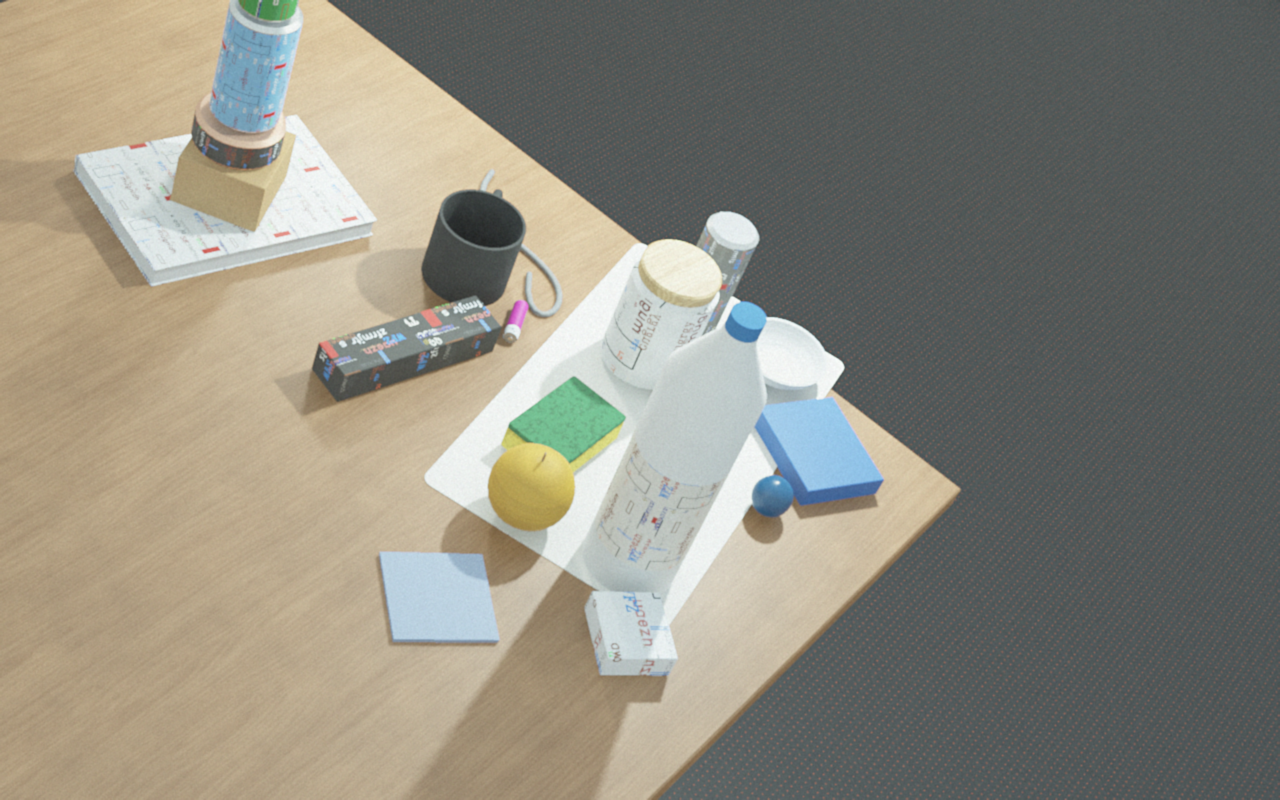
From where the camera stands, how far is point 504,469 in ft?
5.489

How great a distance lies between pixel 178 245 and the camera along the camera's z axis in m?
1.792

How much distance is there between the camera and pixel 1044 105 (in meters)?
4.014

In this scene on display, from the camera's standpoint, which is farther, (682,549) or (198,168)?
(198,168)

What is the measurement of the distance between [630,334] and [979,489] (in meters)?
1.417

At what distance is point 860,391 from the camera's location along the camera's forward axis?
320.2 centimetres

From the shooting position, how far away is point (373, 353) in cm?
175.4

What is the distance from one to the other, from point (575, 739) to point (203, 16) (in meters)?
0.945

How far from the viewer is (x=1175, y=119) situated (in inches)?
163.13

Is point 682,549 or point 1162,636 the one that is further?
point 1162,636

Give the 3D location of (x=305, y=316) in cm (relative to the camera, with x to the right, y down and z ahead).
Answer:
(-31.4, -7.8, 181.0)

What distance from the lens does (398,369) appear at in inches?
69.76

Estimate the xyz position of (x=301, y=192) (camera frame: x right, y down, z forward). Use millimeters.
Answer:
(-332, -204, 1896)

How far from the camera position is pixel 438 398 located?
1.791m

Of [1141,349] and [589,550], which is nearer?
[589,550]

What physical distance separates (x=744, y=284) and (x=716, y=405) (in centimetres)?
178.0

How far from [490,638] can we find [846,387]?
166.7 cm
